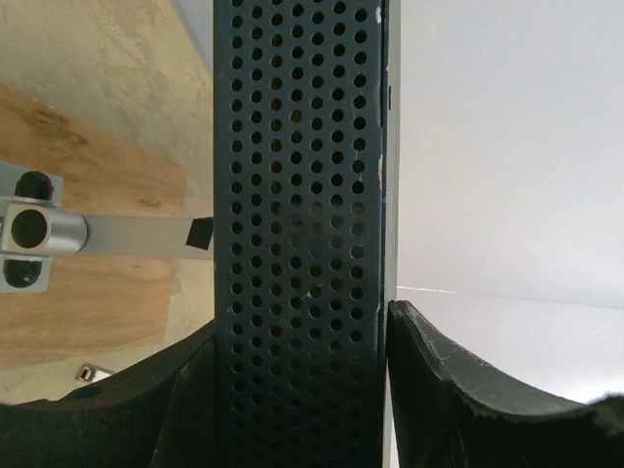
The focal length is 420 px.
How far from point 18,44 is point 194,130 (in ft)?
0.768

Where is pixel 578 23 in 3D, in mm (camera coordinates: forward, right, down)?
(452, 304, -240)

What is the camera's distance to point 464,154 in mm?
658

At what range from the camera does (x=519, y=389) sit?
0.074 metres

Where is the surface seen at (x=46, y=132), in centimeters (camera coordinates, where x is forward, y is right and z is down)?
(36.9, -22.3, -8.6)

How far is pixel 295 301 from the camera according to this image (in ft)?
0.334

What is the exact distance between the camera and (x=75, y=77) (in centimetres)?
40.1

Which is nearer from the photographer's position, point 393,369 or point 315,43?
point 315,43

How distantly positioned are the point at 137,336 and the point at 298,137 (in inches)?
17.91

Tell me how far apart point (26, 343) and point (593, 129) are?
70.4 centimetres

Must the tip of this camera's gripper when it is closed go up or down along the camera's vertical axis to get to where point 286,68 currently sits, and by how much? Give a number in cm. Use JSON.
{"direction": "up", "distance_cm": 6.4}

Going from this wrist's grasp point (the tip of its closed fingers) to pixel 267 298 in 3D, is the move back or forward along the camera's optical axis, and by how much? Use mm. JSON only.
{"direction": "back", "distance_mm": 46}

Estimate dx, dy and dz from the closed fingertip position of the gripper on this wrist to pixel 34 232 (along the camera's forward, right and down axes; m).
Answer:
(0.159, -0.198, -0.026)

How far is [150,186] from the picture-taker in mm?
489

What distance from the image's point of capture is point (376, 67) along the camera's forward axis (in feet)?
0.301

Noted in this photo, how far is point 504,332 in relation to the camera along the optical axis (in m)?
0.982

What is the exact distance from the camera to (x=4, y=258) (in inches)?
13.15

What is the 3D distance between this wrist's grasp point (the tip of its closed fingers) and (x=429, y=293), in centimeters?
97.4

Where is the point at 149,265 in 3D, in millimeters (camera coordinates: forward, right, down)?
(494, -185, 36)

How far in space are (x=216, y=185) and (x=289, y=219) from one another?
20mm

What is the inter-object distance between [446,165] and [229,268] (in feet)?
2.113

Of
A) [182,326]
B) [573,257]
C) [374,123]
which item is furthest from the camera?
[573,257]

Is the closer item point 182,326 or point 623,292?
point 182,326

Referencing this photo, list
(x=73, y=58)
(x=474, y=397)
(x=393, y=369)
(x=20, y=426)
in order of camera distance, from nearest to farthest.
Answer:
(x=20, y=426)
(x=474, y=397)
(x=393, y=369)
(x=73, y=58)

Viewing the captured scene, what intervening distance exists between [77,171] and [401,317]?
374mm

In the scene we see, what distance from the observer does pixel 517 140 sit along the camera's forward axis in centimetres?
60.7

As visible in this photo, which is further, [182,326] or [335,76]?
[182,326]
